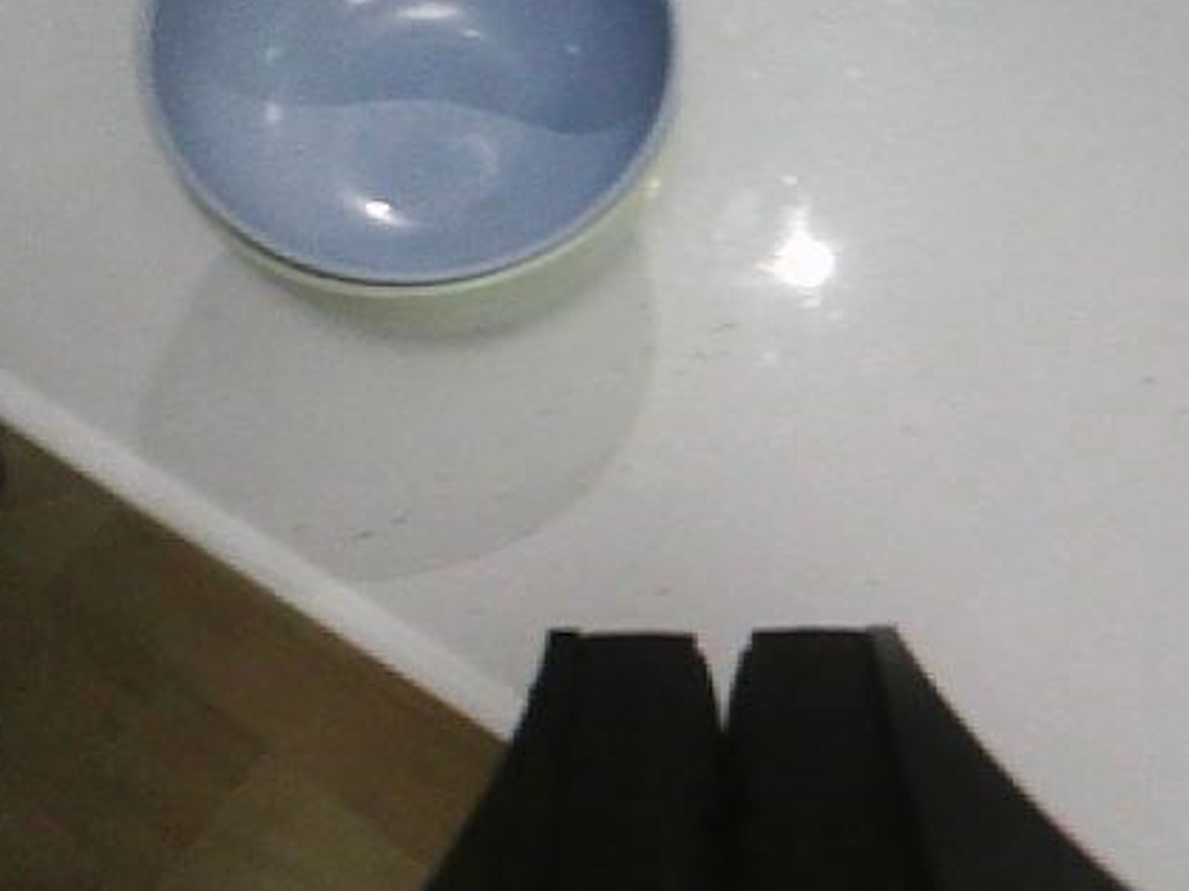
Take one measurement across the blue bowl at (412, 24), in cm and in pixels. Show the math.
Physical size ≈ 13.3 cm
Edges: (147, 73), (670, 26)
Apparent size = √((670 - 147)² + (73 - 26)²) = 525 px
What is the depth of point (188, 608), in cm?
112.9
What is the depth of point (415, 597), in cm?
36.1
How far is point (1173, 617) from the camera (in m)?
0.360
